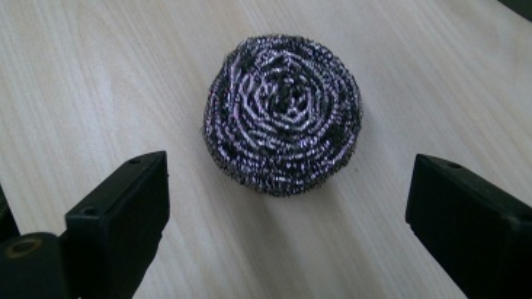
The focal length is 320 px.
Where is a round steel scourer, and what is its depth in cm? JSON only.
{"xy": [284, 112], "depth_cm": 10.7}
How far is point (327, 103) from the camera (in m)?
0.109
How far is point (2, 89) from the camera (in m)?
0.151
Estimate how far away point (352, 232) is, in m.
0.140
